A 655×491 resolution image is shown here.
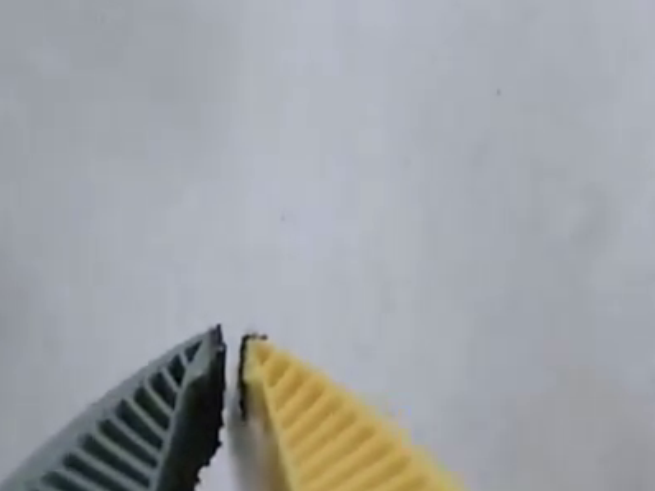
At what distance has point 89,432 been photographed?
101 mm

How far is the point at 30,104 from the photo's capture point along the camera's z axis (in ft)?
0.633

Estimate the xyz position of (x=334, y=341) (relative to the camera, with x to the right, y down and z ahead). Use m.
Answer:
(0.002, 0.026, 0.197)

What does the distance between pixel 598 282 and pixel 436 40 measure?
3.08 inches

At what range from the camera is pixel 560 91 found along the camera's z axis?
20.6 centimetres

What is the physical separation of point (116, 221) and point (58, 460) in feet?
0.349

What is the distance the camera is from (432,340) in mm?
200

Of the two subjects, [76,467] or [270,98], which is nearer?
[76,467]

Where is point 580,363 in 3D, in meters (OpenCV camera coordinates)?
(0.067, 0.031, 0.203)

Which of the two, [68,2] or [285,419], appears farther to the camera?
[68,2]

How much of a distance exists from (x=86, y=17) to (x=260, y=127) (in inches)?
2.18

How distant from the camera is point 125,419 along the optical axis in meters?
0.108

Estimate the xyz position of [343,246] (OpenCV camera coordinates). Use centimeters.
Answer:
(0.4, 0.0, 19.9)

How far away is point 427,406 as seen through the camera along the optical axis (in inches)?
7.83

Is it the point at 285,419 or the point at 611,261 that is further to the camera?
the point at 611,261

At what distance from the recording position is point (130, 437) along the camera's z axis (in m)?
0.102

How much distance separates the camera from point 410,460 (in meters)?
0.103

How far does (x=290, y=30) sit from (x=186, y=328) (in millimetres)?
85

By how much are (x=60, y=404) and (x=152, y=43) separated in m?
0.098

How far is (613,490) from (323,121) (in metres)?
0.124

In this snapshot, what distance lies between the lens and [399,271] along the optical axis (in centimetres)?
20.0
